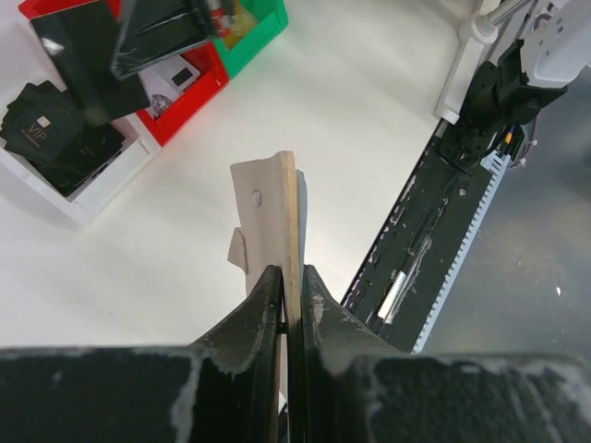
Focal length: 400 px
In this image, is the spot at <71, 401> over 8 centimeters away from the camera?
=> No.
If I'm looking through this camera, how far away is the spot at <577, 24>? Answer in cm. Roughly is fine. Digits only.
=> 40
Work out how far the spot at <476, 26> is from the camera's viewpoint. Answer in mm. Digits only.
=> 622
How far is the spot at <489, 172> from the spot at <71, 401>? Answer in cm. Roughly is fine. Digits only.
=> 67
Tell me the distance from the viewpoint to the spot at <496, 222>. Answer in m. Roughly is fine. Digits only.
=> 0.60
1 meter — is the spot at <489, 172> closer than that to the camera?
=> Yes.
